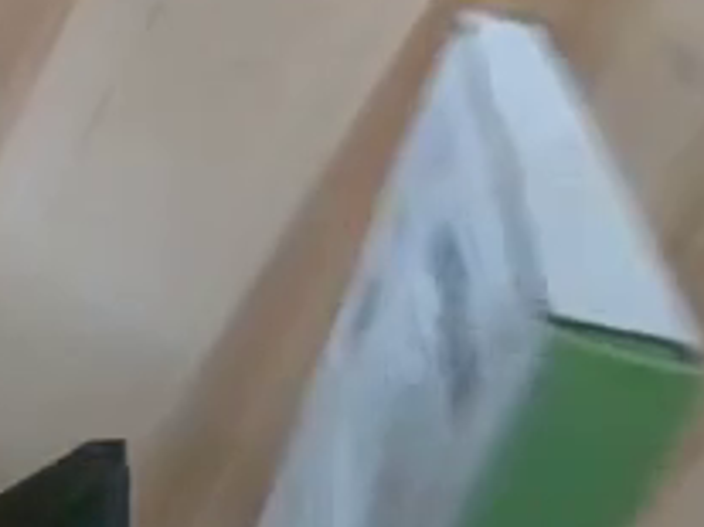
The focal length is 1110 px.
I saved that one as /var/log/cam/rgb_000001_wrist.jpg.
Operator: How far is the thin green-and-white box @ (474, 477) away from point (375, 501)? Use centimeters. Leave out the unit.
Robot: 3.2
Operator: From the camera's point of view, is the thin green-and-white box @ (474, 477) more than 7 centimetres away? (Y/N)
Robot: Y
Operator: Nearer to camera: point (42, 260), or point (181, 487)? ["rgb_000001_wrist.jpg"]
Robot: point (42, 260)
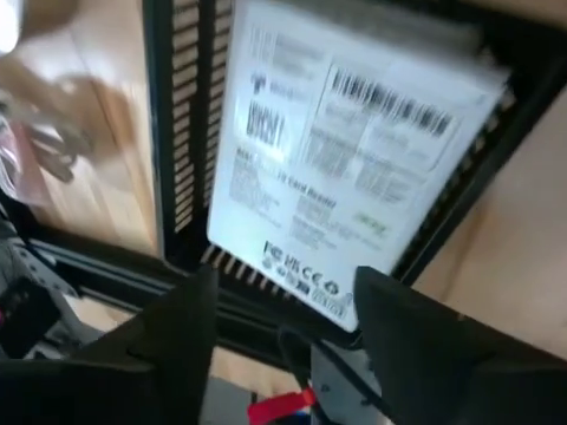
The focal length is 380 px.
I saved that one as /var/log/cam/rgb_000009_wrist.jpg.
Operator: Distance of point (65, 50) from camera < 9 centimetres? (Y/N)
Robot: N
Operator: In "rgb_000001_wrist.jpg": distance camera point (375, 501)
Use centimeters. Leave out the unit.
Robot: 12.5
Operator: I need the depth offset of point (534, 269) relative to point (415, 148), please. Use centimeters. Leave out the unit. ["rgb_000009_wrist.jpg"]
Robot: 6.1
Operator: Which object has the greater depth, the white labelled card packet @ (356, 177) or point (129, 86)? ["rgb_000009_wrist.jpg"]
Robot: point (129, 86)
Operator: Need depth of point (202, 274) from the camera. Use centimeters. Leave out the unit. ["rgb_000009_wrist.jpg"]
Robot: 9.7
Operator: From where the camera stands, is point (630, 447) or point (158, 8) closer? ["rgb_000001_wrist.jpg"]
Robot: point (630, 447)
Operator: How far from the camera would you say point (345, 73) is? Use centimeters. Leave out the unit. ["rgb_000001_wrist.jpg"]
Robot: 16.4
